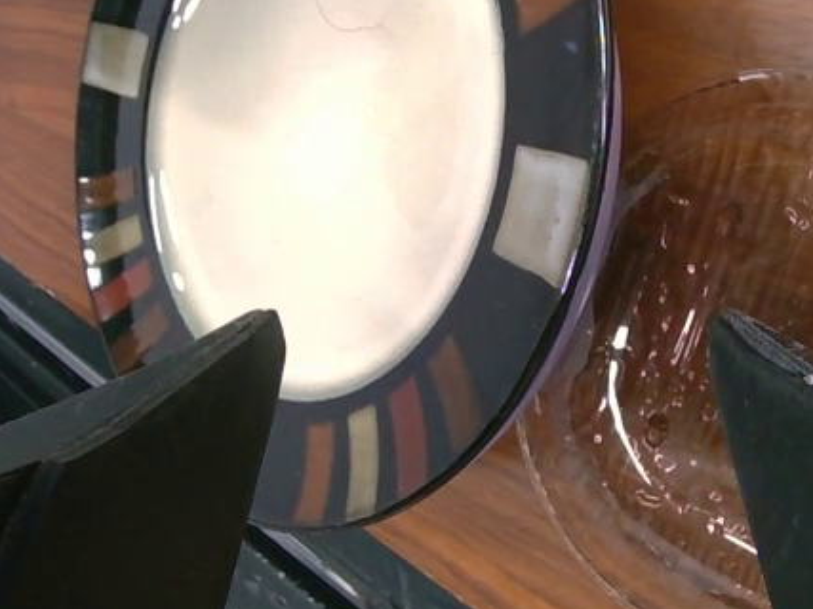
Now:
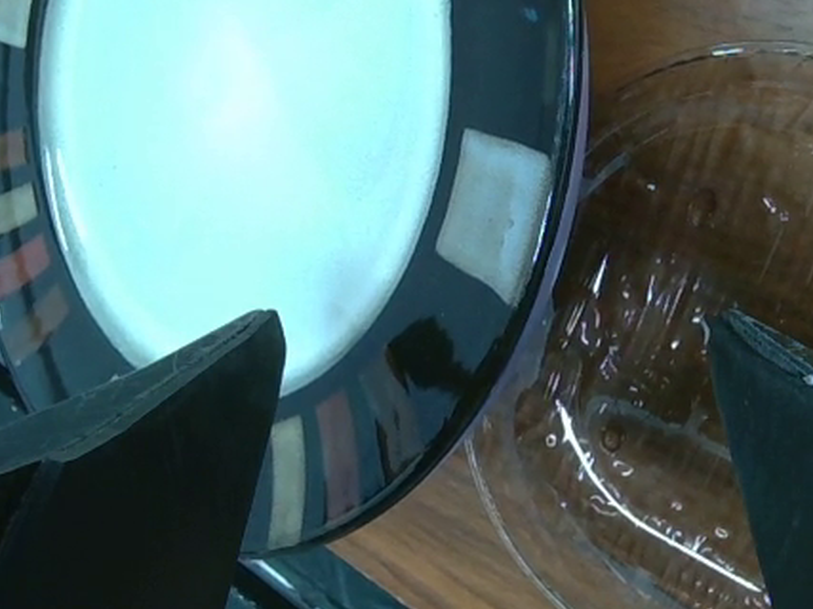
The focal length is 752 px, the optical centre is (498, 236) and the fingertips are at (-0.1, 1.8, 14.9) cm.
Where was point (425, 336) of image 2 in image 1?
[484, 325]
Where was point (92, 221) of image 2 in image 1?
[190, 246]
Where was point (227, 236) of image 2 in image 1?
[310, 254]
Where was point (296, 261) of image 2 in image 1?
[370, 271]
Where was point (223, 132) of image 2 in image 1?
[307, 163]
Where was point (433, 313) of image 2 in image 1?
[491, 304]
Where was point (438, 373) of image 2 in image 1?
[497, 357]
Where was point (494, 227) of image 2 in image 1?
[542, 225]
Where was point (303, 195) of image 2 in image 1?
[377, 213]
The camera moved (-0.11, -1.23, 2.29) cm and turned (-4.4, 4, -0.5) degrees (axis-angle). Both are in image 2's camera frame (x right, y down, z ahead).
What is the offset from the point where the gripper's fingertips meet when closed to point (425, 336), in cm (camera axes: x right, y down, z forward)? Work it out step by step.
In image 1: (484, 325)
Lens distortion: small
Without the rotation = (484, 325) rotated by (4.4, -4, 0.5) degrees = (431, 267)
Shift in y = 267 - 336 = -69 px
Pixels from centre = 267 - 236 = 31 px
Depth = (focal length * move down - pixels from centre * move ahead) / shift = (752 * (-1.23) - 31 * 2.29) / (-69) = (-924.96 - 70.99) / (-69) = -995.95 / (-69) = 14.4 cm
Right of the camera = (x - centre x) * depth / focal length = (425 - 498) * 14.4 / 752 = -1.4 cm
Down from the camera = (y - centre y) * depth / focal length = (336 - 236) * 14.4 / 752 = 1.9 cm
Offset = (right, down, depth) - fingertips = (-1.4, 1.9, 14.4) - (-0.1, 1.8, 14.9) = (-1.3, 0.1, -0.5) cm
Between the fingers? yes
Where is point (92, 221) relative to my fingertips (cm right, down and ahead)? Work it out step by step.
In image 1: (190, 246)
Lens distortion: small
Without the rotation = (190, 246) rotated by (4.4, -4, 0.5) degrees = (126, 185)
Shift in y = 185 - 221 = -36 px
Pixels from centre = 185 - 236 = -51 px
Depth = (focal length * move down - pixels from centre * move ahead) / shift = (752 * (-1.23) - (-51) * 2.29) / (-36) = (-924.96 - (-116.79)) / (-36) = -808.17 / (-36) = 22.4 cm
Right of the camera = (x - centre x) * depth / focal length = (92 - 498) * 22.4 / 752 = -12.1 cm
Down from the camera = (y - centre y) * depth / focal length = (221 - 236) * 22.4 / 752 = -0.4 cm
Offset = (right, down, depth) - fingertips = (-12.1, -0.4, 22.4) - (-0.1, 1.8, 14.9) = (-12.0, -2.2, 7.5) cm
Between the fingers? no
